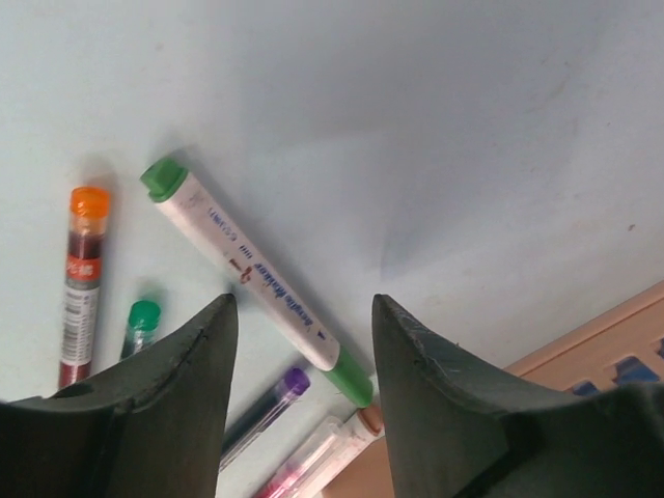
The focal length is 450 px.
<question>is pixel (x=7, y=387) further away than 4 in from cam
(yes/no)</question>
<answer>yes</answer>
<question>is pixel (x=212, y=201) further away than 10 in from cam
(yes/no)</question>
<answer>no</answer>
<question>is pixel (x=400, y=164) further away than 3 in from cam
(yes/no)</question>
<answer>yes</answer>
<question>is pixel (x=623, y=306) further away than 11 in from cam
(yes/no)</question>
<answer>no</answer>
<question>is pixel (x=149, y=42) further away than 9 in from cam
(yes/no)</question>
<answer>no</answer>
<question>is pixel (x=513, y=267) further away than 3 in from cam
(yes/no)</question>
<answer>yes</answer>
